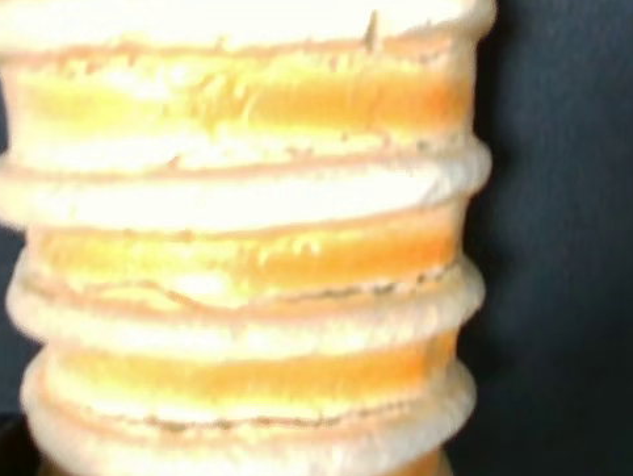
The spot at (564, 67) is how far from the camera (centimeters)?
The camera is 12.5 cm from the spot at (564, 67).
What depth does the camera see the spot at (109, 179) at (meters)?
Roughly 0.083 m from the viewpoint.
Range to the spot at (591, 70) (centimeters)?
Depth: 12.6 cm.
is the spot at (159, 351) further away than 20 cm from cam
no
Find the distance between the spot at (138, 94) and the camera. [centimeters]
Around 8.1 cm.
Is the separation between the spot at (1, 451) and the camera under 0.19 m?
yes
